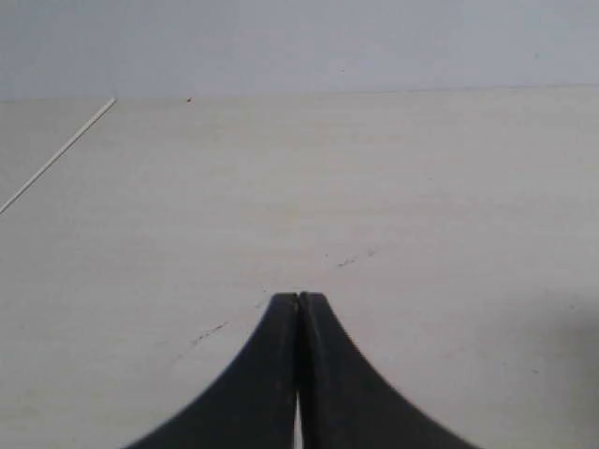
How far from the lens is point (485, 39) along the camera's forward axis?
0.595 meters

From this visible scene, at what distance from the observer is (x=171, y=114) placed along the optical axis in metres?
0.638

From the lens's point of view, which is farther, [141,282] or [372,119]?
[372,119]

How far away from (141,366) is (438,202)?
11.34 inches

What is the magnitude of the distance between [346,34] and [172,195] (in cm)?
31.1

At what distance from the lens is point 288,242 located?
40.1 centimetres

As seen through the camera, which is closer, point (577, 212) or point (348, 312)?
point (348, 312)

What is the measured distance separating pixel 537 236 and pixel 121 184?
16.04 inches

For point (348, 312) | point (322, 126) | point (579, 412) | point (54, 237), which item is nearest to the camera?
point (579, 412)

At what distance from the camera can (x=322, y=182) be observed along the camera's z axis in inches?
18.63

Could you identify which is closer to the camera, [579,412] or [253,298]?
[579,412]

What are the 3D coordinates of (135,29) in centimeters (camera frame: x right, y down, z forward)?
(-21.3, -22.9, 60.9)

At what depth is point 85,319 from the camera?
0.347 metres

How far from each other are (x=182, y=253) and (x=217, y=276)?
0.151ft

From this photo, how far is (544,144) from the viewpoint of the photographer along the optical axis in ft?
1.657

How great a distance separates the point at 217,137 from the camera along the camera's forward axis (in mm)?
573

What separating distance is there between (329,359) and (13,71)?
739mm

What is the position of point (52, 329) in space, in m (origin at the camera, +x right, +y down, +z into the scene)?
(-0.179, 0.092, 0.341)

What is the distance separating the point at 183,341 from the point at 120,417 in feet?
0.197

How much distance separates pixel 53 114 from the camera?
662mm

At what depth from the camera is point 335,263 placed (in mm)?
375

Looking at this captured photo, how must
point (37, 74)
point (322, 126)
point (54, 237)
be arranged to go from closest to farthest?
point (54, 237) < point (322, 126) < point (37, 74)

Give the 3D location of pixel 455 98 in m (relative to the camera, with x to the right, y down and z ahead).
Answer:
(0.209, -0.140, 0.616)
